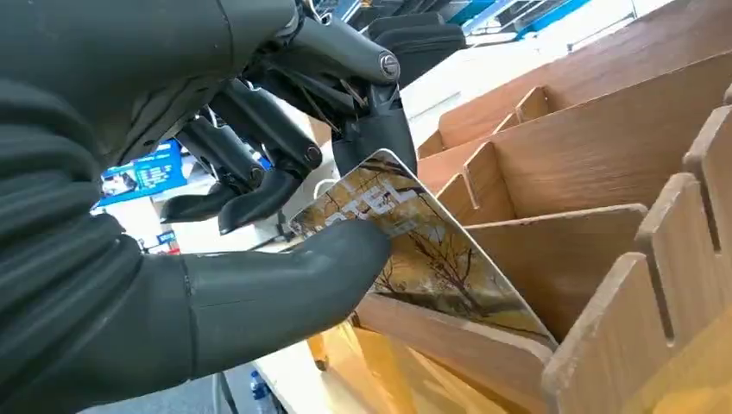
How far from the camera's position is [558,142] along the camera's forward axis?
18.7cm

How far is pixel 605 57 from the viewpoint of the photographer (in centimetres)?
19.8

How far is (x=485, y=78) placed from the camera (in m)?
0.61

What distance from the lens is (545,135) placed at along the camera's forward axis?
0.627ft

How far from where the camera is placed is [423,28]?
2.443 ft

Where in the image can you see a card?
(431,250)

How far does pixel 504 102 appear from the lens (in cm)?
26.2

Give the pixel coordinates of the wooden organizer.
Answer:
(605, 172)

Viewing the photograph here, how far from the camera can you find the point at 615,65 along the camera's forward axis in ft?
0.64
